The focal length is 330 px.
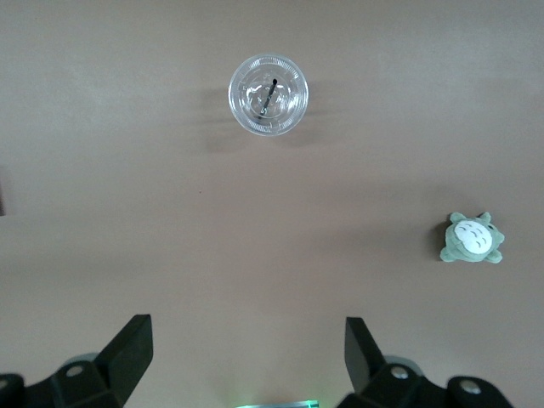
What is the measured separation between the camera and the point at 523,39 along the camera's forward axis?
54.1 cm

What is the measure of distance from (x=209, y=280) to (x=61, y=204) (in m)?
0.29

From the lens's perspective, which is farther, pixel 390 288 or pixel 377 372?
pixel 390 288

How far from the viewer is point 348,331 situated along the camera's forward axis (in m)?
0.14

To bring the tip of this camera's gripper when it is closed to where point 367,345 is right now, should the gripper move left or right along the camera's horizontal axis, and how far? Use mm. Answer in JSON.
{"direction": "right", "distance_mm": 45}

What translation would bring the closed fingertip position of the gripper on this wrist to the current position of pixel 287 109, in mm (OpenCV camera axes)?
(28, -181, 252)

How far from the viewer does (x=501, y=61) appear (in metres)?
0.55

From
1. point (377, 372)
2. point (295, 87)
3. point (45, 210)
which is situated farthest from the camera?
point (45, 210)

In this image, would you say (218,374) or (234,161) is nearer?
(234,161)

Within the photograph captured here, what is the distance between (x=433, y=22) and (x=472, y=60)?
0.305 feet

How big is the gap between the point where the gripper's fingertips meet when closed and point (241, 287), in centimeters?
46.5

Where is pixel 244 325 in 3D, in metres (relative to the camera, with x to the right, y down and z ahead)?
(-0.058, 0.232, 0.635)

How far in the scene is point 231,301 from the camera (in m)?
0.62

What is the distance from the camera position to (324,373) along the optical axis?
2.199ft

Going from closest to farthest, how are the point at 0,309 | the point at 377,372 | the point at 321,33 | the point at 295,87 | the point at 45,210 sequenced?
1. the point at 377,372
2. the point at 295,87
3. the point at 321,33
4. the point at 45,210
5. the point at 0,309

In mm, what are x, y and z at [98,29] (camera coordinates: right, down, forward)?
(-273, -273, 505)

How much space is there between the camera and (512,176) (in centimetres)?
59.4

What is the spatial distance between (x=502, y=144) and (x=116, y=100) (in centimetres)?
66.8

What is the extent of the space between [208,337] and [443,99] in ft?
1.99

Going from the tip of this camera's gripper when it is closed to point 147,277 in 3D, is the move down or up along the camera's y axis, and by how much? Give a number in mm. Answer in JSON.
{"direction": "down", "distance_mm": 73}

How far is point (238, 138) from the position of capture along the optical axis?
55.3 cm

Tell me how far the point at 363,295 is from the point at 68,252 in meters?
0.55

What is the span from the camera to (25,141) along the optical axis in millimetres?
536

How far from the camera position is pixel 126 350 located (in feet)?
0.40

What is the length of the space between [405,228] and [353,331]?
0.52 meters

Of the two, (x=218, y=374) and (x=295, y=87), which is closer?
(x=295, y=87)

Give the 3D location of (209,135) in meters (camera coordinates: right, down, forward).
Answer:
(-0.108, -0.117, 0.550)
